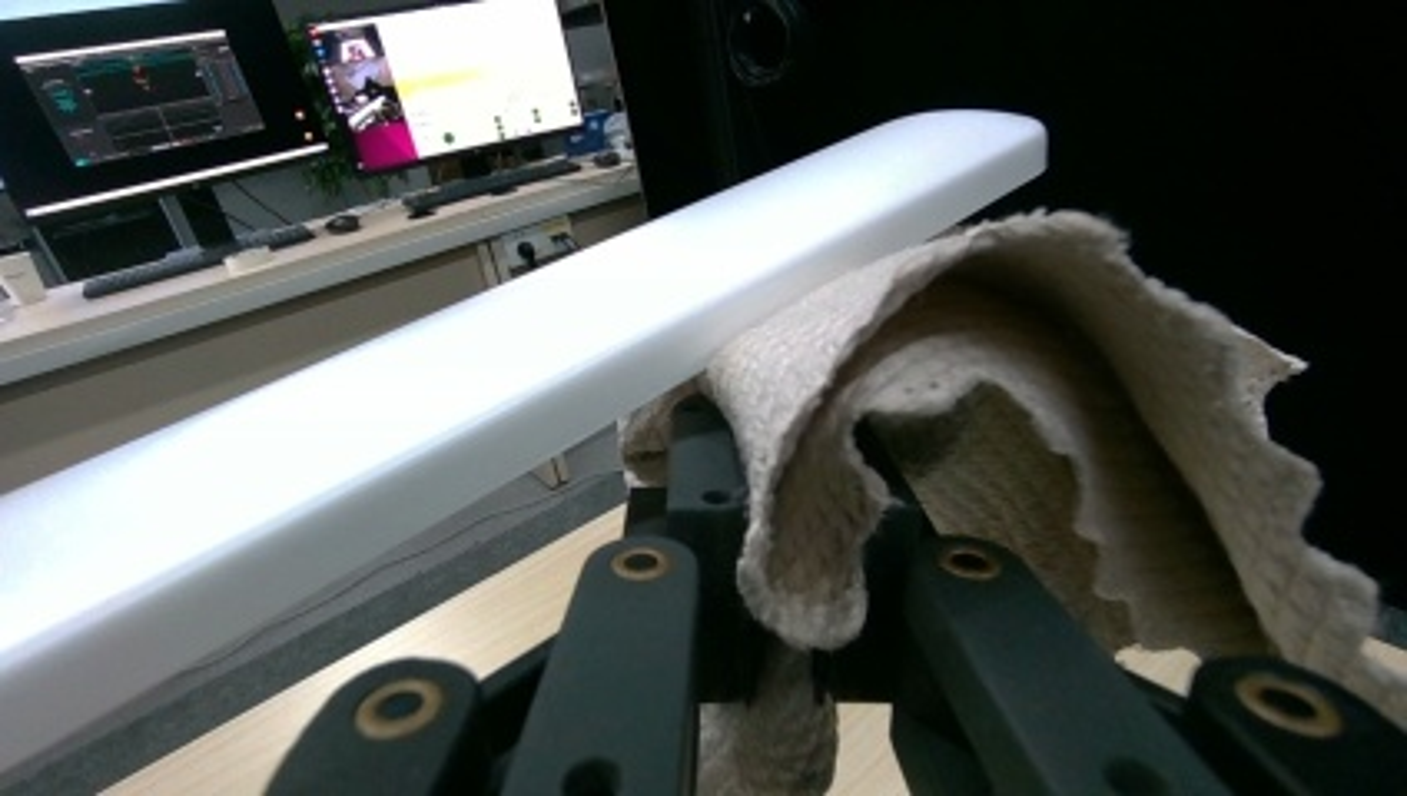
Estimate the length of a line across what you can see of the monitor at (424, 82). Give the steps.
Actual span ≈ 59.8 cm
Opposite edges: (329, 100), (568, 57)
Span in pixels = sqrt((568 - 329)^2 + (100 - 57)^2) = 243 px
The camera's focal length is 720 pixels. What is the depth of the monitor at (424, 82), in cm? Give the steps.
Depth = focal length * actual span / span in pixels = 720 * 59.8 / 243 = 177.2 cm
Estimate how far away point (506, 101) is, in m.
1.874
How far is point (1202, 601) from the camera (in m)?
0.084
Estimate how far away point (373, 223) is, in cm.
160.1
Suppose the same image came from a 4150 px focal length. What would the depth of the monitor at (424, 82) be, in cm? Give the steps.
Depth = focal length * actual span / span in pixels = 4150 * 59.8 / 243 = 1021.3 cm
